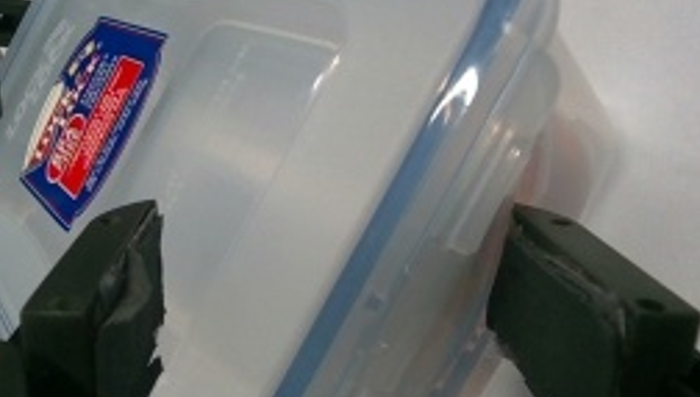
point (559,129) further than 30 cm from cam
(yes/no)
no
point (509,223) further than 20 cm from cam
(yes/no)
no
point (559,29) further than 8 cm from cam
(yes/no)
yes
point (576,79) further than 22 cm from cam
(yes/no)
no
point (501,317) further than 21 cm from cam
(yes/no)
no
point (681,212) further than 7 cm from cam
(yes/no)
yes
